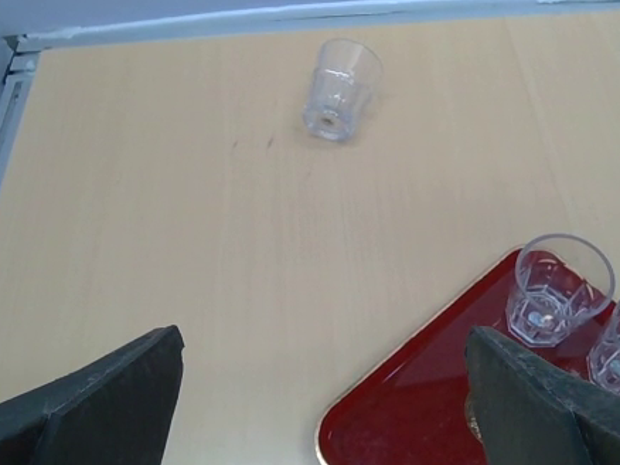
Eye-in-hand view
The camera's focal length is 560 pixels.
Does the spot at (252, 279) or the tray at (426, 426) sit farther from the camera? the spot at (252, 279)
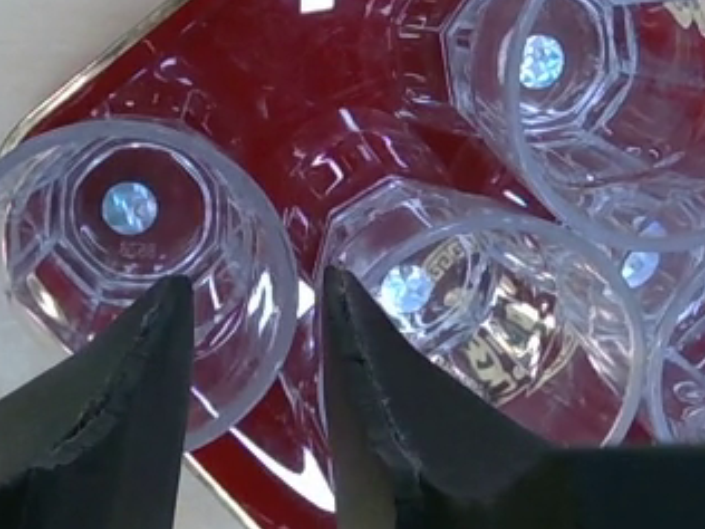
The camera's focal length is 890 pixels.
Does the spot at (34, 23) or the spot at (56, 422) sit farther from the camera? the spot at (34, 23)
